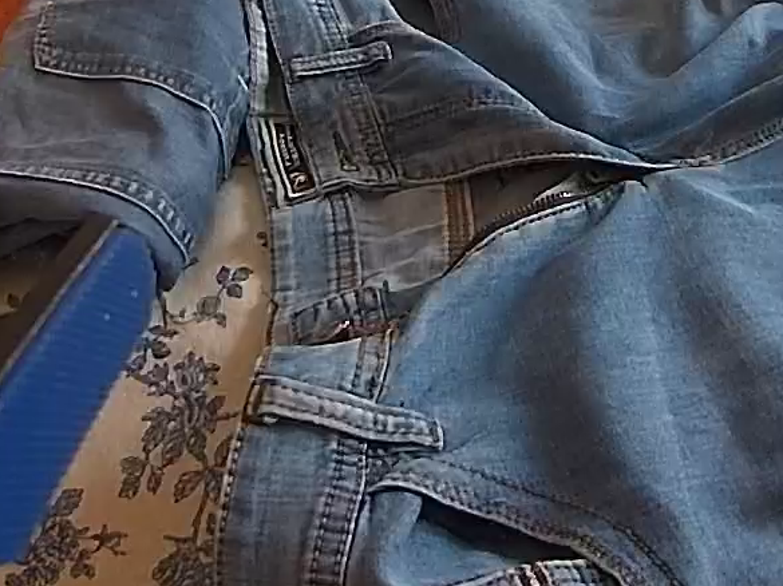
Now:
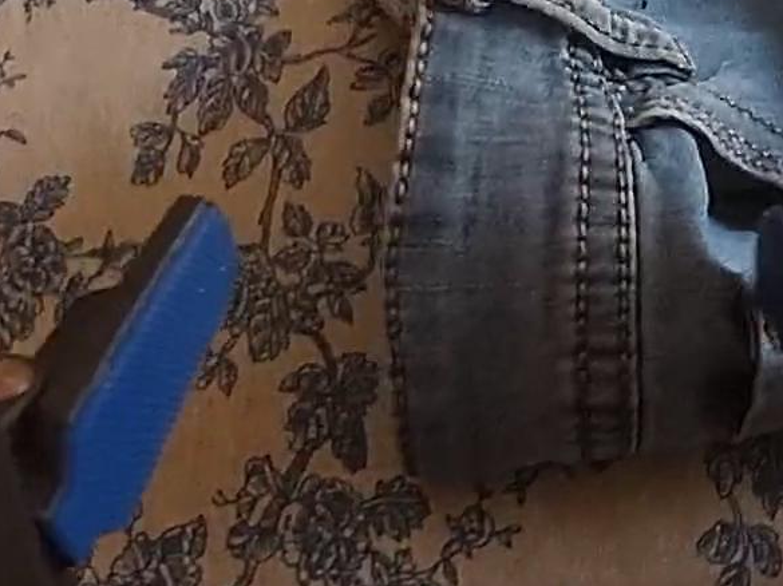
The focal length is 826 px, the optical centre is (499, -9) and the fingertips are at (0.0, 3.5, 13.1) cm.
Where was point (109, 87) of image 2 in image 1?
[108, 432]
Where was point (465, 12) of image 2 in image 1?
[263, 425]
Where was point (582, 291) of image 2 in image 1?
out of view
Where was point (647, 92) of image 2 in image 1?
[393, 466]
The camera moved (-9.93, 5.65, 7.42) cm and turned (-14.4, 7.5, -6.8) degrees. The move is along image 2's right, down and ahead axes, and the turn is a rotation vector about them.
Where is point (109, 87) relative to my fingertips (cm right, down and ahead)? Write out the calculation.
In image 1: (108, 432)
Lens distortion: too large to triangulate
Depth by eye ~ 18.8 cm
Right of the camera ~ -9.7 cm
Down from the camera ~ 2.4 cm
Offset = (right, down, depth) - fingertips = (-9.7, 2.4, 18.8) - (0.0, 3.5, 13.1) = (-9.7, -1.1, 5.7) cm
Is that point where the fingertips would close? no
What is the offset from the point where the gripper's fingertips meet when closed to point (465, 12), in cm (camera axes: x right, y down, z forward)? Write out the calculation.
In image 1: (263, 425)
Lens distortion: too large to triangulate
Depth by eye ~ 14.4 cm
Right of the camera = (x - centre x) * depth / focal length = (465 - 499) * 14.4 / 826 = -0.6 cm
Down from the camera = (y - centre y) * depth / focal length = (12 - (-9)) * 14.4 / 826 = 0.4 cm
Offset = (right, down, depth) - fingertips = (-0.6, 0.4, 14.4) - (0.0, 3.5, 13.1) = (-0.6, -3.1, 1.3) cm
Is that point where the fingertips would close? no
